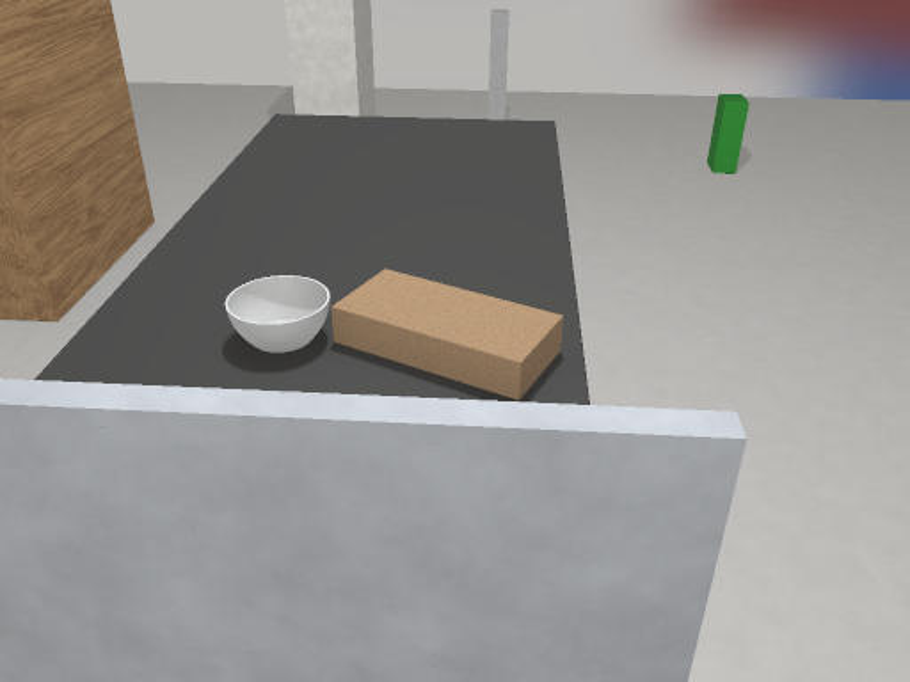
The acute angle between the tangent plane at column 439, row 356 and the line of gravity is 0°.
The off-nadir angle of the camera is 59°.
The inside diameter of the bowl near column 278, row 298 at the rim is 11.5 cm.
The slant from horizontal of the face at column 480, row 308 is 0°.
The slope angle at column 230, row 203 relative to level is 0°.
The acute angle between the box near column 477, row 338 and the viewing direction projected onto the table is 61°.
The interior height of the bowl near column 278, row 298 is 4.9 cm.
